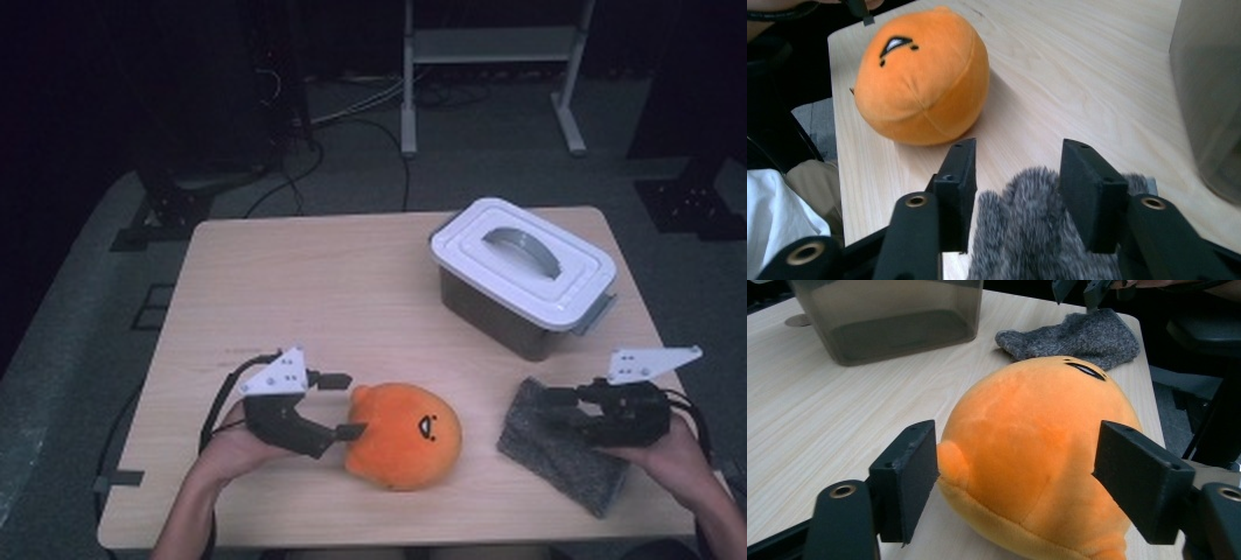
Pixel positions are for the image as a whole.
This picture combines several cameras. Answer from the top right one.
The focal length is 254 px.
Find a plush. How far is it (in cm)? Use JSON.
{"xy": [922, 82], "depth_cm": 18.1}
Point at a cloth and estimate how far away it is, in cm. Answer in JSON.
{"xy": [1027, 228], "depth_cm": 14.8}
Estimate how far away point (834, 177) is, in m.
0.366
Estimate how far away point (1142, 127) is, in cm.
22.0
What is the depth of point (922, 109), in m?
0.186
